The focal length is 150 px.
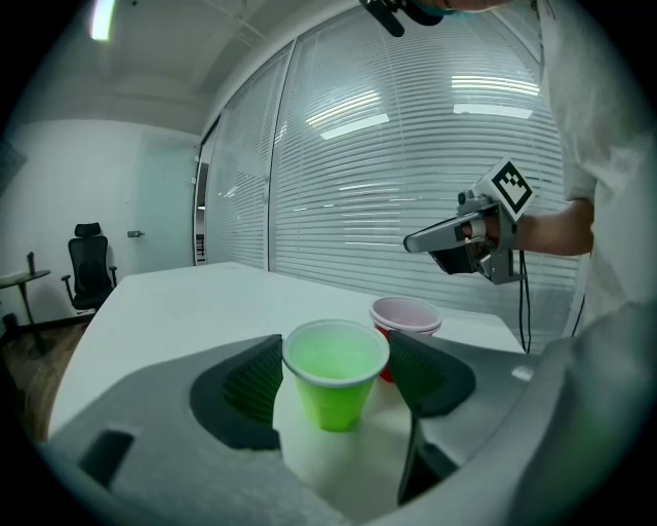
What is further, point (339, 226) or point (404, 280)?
point (339, 226)

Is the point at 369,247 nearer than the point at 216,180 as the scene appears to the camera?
Yes

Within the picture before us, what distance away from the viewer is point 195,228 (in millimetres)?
1746

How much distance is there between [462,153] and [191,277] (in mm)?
1065

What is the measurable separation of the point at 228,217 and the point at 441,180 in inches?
45.14

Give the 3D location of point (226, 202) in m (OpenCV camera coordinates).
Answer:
(-0.751, -0.400, 0.911)

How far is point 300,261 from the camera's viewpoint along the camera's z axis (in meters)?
0.589

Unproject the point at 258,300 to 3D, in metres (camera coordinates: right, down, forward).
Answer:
(-0.218, 0.116, 0.409)

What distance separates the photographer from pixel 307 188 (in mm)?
548

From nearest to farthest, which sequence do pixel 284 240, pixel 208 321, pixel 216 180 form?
pixel 208 321
pixel 284 240
pixel 216 180

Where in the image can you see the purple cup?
(407, 313)

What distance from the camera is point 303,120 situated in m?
0.527

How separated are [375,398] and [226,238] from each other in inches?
46.03

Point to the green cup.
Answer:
(334,370)

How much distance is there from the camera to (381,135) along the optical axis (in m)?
0.390

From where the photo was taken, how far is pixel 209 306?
13.33 inches

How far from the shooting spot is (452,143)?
295mm

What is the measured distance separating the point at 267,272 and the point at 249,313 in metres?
0.347

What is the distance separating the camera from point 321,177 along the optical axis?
0.513 metres
